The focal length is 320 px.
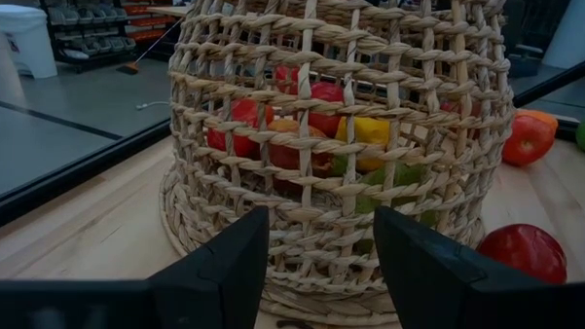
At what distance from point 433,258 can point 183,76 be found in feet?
0.695

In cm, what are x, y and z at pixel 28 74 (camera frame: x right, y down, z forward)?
(-277.1, -94.5, 332.6)

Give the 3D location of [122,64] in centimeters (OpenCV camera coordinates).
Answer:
(-212.7, -124.5, 394.9)

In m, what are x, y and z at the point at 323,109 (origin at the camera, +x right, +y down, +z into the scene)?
(0.018, -0.032, 0.186)

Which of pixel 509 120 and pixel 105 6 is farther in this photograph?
pixel 105 6

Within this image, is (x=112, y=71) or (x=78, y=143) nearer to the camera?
(x=78, y=143)

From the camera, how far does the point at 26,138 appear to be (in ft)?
7.128

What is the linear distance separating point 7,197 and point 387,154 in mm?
363

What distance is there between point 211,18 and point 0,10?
414.6cm

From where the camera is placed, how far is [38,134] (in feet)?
7.360

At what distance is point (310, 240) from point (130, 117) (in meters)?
2.824

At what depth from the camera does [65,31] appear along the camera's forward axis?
11.605 ft

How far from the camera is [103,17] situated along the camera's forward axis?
3.752 meters

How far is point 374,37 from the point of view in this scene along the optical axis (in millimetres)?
189

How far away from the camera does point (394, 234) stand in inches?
3.46

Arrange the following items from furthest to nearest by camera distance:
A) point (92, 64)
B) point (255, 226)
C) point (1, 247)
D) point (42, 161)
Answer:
1. point (92, 64)
2. point (42, 161)
3. point (1, 247)
4. point (255, 226)

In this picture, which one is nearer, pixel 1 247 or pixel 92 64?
pixel 1 247

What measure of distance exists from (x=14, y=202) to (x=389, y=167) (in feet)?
1.162

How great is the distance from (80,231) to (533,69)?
452.8 centimetres

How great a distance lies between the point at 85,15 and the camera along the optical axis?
366.4cm

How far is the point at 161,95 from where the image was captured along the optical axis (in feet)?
10.393

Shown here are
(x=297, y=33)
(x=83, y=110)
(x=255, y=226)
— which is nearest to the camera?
(x=255, y=226)

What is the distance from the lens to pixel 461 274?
0.062 metres
